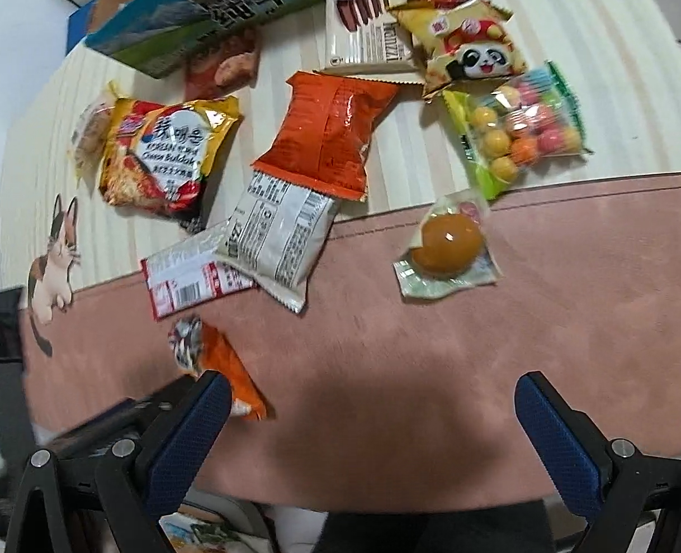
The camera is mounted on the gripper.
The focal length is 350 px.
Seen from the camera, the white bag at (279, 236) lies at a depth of 0.23 metres.
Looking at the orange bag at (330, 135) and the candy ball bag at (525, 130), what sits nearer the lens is the candy ball bag.
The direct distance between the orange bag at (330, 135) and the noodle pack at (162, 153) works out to 0.16 metres.
